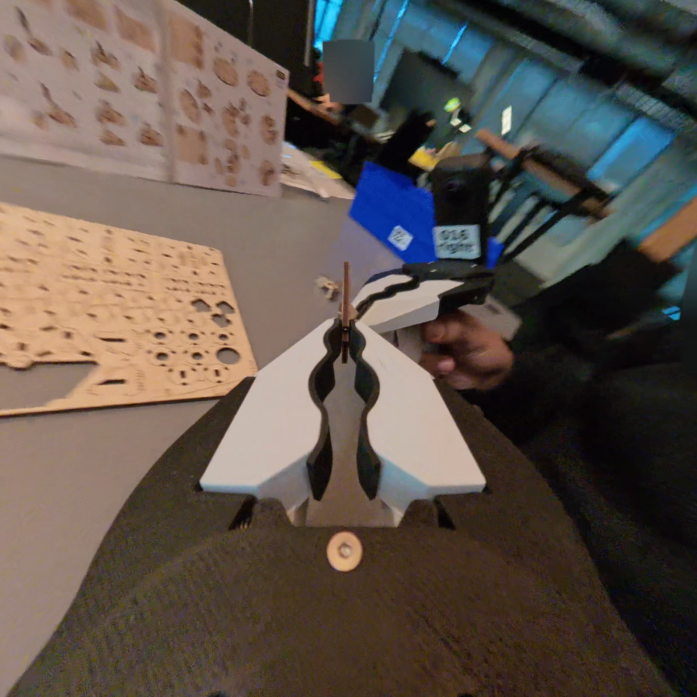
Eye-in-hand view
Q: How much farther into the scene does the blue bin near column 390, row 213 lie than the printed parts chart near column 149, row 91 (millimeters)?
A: Estimated 250 mm.
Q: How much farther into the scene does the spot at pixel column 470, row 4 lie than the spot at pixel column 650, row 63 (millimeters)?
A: Estimated 1088 mm.
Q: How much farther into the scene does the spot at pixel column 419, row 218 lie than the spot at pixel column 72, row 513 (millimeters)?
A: Estimated 410 mm.
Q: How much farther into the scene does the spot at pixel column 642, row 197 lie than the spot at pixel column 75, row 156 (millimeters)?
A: Estimated 4502 mm.
